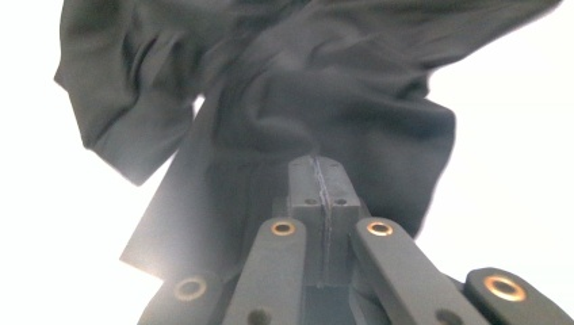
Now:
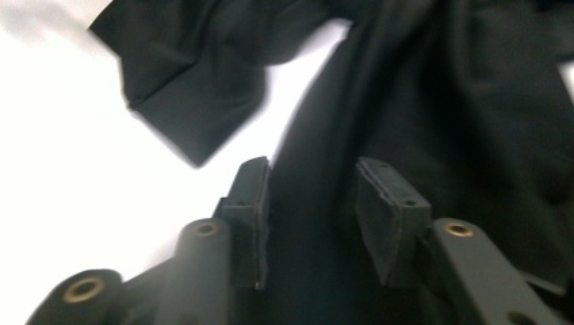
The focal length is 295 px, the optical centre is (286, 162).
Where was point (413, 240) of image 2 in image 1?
on the gripper
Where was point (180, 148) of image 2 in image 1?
[125, 173]
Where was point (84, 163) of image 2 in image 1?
[48, 194]
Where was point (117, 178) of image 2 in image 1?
[74, 203]
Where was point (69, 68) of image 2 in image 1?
[37, 119]
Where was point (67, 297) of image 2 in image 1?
on the gripper
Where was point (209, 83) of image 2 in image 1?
[147, 119]
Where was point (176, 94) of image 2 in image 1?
[121, 131]
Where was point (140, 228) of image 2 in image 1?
[92, 239]
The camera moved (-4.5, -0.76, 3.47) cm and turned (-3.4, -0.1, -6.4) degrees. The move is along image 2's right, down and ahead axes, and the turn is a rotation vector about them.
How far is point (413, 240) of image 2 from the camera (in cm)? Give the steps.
Same point in image 1: it moves with the camera, so can't triangulate
Depth ≈ 6.8 cm
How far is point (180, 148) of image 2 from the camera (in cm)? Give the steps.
Same point in image 1: (125, 173)
Lens distortion: small
Without the rotation = (125, 173) rotated by (3.4, 0.1, 6.4) degrees = (126, 138)
Parallax in x = 126 - 180 = -54 px
Pixels from centre = 126 - 286 = -160 px
Depth = (focal length · move right - pixels from centre · move ahead) / parallax = (295 · (-4.5) - (-160) · 3.47) / (-54) = (-1327.5 - (-555.2)) / (-54) = -772.3 / (-54) = 14.3 cm
